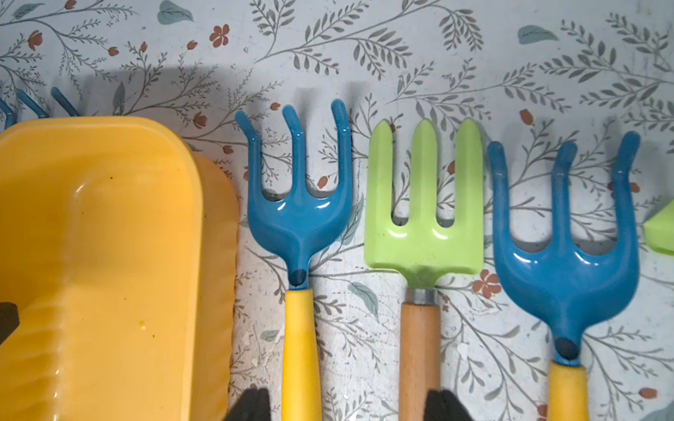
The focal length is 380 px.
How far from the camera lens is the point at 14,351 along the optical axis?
0.886ft

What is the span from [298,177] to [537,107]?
6.23 inches

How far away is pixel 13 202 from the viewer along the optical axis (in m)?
0.267

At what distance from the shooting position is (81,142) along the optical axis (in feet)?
0.843

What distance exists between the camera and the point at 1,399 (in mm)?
263

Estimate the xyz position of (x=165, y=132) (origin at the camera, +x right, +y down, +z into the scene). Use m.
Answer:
(-0.098, -0.042, 0.219)

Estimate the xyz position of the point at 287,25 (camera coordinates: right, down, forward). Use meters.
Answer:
(-0.035, -0.125, 0.271)

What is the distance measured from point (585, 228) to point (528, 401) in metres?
0.100

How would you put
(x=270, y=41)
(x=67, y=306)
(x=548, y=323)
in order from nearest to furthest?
(x=548, y=323)
(x=270, y=41)
(x=67, y=306)

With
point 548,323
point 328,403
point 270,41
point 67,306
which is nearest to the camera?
point 548,323

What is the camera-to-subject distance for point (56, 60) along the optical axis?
31.8 centimetres

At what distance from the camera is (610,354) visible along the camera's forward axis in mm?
211

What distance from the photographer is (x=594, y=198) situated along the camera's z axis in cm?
21.7

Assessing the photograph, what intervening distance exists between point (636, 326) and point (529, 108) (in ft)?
0.434

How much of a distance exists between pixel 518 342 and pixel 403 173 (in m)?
0.119

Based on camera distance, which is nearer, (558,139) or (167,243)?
(558,139)

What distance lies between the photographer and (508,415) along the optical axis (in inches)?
8.74

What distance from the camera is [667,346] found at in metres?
0.204

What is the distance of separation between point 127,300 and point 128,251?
3.3cm

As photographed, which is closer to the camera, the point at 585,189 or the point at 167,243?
the point at 585,189

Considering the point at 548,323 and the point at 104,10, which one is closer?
the point at 548,323

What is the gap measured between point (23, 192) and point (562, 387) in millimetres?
360

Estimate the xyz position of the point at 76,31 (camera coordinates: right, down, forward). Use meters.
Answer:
(-0.215, -0.139, 0.316)
